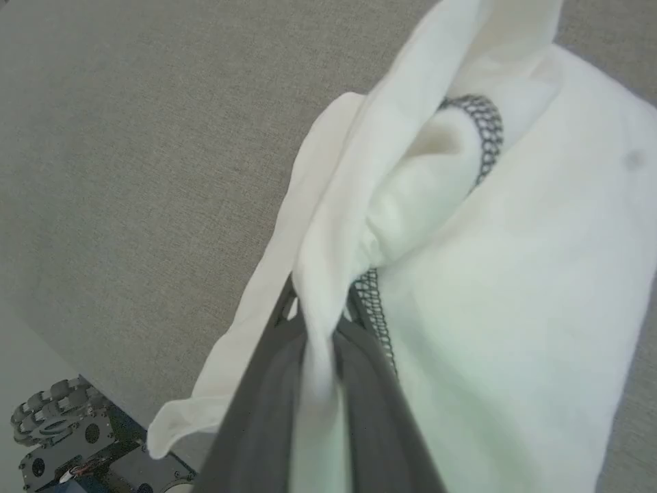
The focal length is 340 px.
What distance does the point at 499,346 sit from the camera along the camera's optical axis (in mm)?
153

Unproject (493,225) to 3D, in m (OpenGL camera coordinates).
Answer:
(0.073, 0.009, -0.155)

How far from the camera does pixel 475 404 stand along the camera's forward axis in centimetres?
15.1

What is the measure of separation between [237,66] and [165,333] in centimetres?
18.9

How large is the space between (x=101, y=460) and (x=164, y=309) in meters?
0.31

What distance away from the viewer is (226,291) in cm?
19.5

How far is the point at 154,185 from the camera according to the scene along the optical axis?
0.741 feet

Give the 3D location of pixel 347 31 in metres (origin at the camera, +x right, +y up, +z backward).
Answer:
(0.012, 0.142, -0.221)

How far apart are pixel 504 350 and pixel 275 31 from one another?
9.66 inches

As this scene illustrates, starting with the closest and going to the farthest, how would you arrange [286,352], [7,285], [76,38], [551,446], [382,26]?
[286,352] → [551,446] → [382,26] → [7,285] → [76,38]

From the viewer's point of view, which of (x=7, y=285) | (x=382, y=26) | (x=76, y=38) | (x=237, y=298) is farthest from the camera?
(x=76, y=38)

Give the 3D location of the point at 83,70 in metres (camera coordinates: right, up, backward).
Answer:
(-0.218, 0.157, -0.279)

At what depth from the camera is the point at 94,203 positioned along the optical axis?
237mm

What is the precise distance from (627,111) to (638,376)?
12.1 centimetres

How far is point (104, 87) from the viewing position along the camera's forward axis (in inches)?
10.47

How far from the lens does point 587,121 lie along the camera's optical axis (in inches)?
6.39

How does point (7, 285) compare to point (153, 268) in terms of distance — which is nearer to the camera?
point (153, 268)

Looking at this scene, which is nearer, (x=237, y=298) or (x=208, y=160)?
(x=237, y=298)

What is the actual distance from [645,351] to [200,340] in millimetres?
215

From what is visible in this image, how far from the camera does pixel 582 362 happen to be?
0.513ft

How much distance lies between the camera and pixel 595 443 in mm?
148

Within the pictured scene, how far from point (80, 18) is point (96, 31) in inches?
1.56

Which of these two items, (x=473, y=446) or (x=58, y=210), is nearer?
(x=473, y=446)
